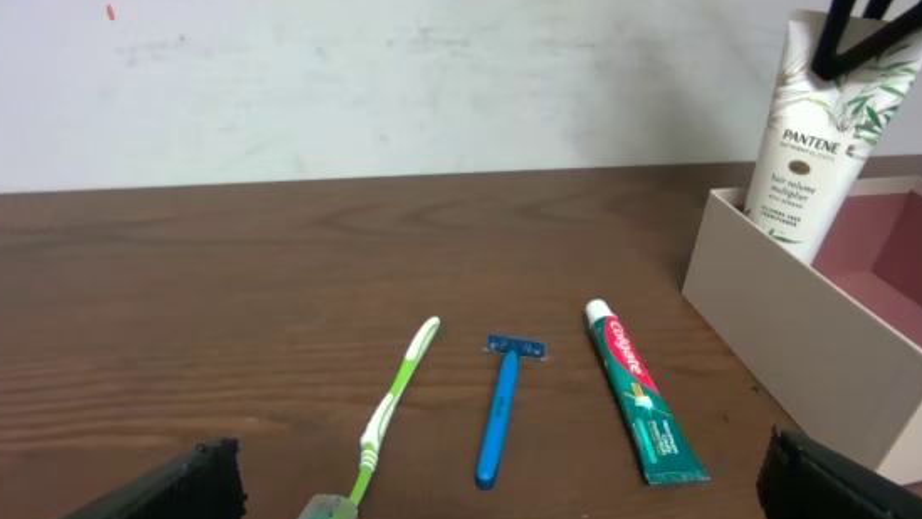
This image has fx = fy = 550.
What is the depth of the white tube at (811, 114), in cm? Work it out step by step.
Real size: about 6.1 cm
Endpoints: (773, 94), (871, 147)
Apparent size = sqrt((871 - 773)^2 + (147 - 94)^2) = 111 px
Depth = focal length * real size / apparent size = 550 * 6.1 / 111 = 30.2 cm
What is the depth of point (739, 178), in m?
0.64
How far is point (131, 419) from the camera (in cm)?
31.1
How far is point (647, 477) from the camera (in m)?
0.28
